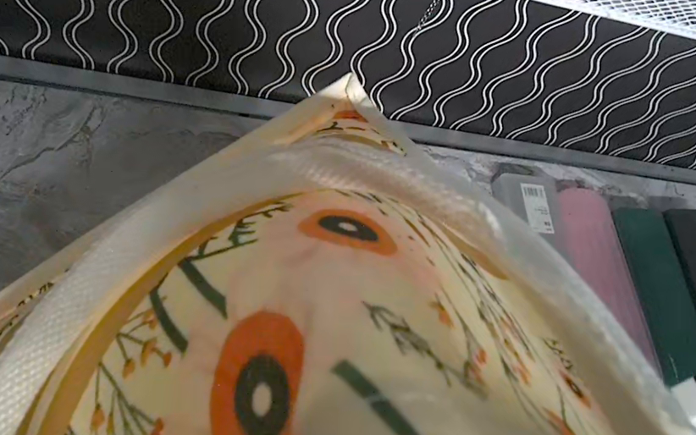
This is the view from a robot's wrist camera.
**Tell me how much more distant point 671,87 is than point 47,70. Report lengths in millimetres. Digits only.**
149

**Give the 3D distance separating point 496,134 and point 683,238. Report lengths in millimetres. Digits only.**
257

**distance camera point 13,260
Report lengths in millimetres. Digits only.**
458

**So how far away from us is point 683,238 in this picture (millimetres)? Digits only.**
745

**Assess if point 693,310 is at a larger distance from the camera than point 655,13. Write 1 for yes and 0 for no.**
1

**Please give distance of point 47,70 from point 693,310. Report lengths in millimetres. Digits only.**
758

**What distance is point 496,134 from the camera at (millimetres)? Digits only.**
748

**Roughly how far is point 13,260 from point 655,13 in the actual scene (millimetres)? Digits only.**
507

